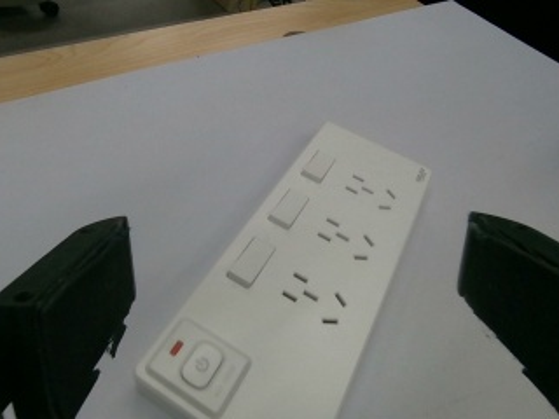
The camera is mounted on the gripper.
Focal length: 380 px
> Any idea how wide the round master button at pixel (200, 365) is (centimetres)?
1.2 centimetres
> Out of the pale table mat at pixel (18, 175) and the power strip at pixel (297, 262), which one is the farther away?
The pale table mat
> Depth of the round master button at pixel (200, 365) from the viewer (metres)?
0.165 metres
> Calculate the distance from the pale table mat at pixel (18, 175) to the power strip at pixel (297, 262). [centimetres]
18.9 centimetres
